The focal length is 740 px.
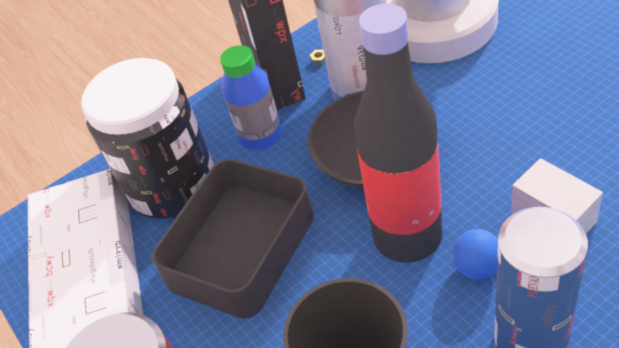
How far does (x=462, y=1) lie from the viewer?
75.9cm

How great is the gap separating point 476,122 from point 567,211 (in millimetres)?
159

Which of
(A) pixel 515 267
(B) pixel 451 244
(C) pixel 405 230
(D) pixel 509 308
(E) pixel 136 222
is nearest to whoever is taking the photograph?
(A) pixel 515 267

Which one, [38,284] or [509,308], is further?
[38,284]

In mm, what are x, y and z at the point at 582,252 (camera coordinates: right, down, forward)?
(164, 47, 447)

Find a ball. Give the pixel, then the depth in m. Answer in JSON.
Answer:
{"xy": [476, 254], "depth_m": 0.571}

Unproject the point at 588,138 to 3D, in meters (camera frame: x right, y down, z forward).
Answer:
(0.255, -0.032, 0.674)

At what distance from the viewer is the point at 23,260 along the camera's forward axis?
0.691 metres

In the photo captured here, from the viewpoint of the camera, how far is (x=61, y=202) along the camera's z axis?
669mm

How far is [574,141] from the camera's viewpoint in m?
0.675

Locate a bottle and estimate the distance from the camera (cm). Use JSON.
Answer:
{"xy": [249, 99], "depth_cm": 68.4}

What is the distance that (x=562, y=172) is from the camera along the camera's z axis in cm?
60.5

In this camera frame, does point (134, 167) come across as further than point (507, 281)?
Yes

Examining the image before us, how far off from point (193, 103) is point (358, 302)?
13.93 inches

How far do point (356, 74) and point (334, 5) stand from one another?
8.1 cm

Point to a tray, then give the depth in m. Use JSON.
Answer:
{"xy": [234, 237], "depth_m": 0.663}

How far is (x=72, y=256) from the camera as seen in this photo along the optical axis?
626 mm

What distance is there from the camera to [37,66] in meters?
2.069

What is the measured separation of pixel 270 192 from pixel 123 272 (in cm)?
15.4

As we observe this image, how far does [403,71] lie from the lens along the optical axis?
0.485 m
